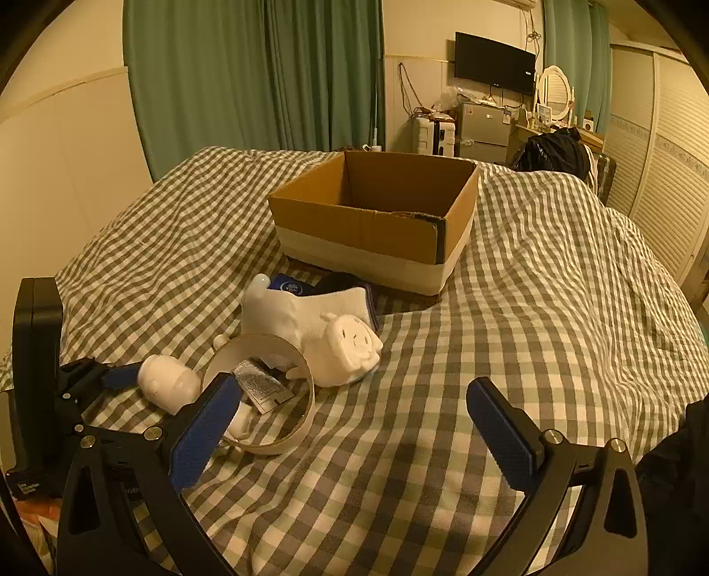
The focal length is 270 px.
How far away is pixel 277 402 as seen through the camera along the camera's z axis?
20.3cm

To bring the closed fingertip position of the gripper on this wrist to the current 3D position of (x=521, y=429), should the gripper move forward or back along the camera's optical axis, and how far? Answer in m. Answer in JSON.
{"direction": "back", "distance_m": 0.063}

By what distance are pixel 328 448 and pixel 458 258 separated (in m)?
0.281

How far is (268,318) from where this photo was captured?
0.225 m

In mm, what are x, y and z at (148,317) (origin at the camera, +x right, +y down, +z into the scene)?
(-214, 20, 225)

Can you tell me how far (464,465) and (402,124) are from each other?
94.67 inches

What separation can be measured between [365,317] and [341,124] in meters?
2.410

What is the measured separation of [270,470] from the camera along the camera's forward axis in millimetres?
142

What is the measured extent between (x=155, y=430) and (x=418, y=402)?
0.132 m

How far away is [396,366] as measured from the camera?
0.188 metres

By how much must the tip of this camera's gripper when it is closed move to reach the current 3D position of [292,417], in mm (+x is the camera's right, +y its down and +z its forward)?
(-46, 51, 54)

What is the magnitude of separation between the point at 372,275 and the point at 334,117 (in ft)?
7.601

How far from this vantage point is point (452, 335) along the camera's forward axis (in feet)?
0.636

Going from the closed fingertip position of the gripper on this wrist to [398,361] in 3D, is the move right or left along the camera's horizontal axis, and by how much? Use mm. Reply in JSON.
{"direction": "right", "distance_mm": 30}

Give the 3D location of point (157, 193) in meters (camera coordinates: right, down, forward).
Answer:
(-0.338, -0.179, 0.355)

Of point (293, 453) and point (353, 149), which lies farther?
point (353, 149)

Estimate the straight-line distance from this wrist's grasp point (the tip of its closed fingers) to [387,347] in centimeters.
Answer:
9.0

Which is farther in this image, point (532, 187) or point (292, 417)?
point (532, 187)

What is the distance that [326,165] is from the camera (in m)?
0.381

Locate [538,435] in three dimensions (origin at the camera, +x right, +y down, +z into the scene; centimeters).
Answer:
(5.7, 4.3, 6.2)

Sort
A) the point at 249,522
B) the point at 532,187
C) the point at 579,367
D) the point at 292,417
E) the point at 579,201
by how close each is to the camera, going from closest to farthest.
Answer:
the point at 249,522 < the point at 579,367 < the point at 292,417 < the point at 579,201 < the point at 532,187

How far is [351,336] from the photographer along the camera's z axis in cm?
19.1

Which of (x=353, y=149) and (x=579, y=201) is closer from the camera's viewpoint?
(x=579, y=201)

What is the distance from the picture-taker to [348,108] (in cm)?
197.3

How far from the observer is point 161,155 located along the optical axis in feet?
2.577

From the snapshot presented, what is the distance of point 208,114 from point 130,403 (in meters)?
1.452

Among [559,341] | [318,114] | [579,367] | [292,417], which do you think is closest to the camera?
[579,367]
